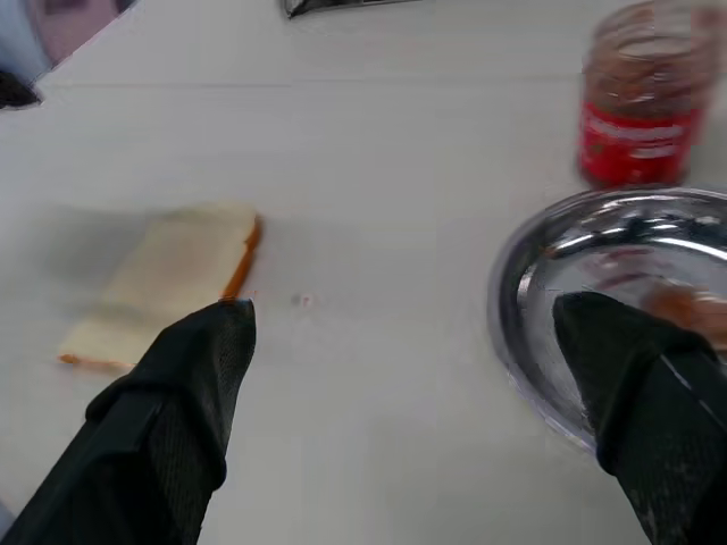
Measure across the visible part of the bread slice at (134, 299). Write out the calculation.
Actual span ≈ 15.4 cm
Edge pixels: (59, 350), (257, 218)
Span in the image = √((257 − 59)² + (350 − 218)²) = 238 px
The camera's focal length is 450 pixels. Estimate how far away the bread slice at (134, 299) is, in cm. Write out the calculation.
Depth = focal length × actual span / span in the image = 450 × 15.4 / 238 = 29.1 cm
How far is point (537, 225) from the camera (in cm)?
23.4
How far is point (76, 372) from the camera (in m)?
0.284
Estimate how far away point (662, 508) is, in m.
0.066
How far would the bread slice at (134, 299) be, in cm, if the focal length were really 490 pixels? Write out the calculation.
Depth = focal length × actual span / span in the image = 490 × 15.4 / 238 = 31.7 cm
